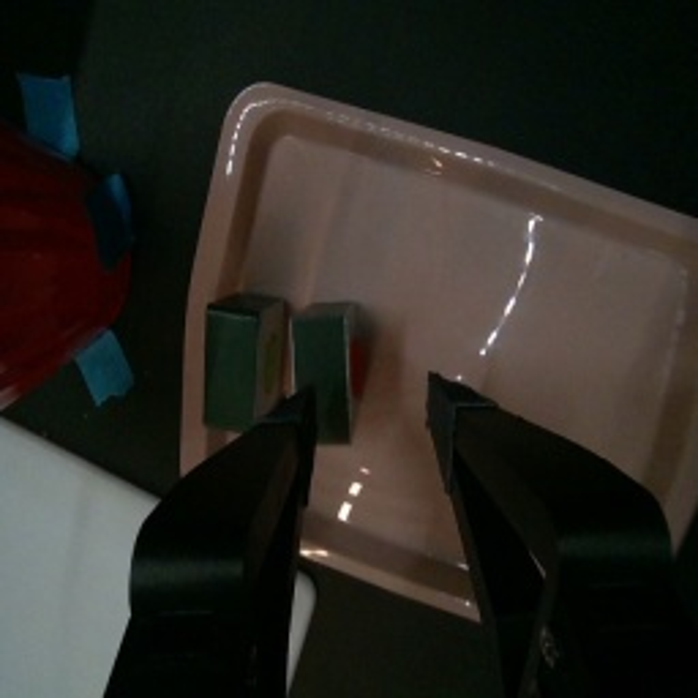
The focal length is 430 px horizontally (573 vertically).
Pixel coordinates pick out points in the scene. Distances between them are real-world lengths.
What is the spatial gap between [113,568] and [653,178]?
0.285 meters

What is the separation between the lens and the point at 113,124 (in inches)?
7.50

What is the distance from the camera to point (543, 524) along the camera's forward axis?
7.4 cm

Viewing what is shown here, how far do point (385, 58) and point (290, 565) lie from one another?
0.149 meters

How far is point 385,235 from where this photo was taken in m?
0.183

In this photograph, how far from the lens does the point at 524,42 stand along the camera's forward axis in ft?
0.548

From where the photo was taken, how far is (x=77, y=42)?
7.37 inches

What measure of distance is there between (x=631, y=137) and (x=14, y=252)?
21.8 cm

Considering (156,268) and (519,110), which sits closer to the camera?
(519,110)

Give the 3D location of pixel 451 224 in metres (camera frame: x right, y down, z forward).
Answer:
(0.042, -0.040, 0.179)

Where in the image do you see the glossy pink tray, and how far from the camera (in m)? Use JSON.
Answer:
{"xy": [543, 249], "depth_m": 0.176}

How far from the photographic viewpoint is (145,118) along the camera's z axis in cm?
18.9

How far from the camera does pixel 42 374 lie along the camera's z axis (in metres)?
0.156

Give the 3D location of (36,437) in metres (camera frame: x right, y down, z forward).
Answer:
(-0.161, 0.033, 0.216)

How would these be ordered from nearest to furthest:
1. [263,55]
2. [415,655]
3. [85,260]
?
1. [85,260]
2. [263,55]
3. [415,655]

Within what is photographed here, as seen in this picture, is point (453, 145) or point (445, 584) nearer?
point (453, 145)

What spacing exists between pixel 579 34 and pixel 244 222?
0.480 feet

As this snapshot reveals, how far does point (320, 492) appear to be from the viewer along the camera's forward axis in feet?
0.664
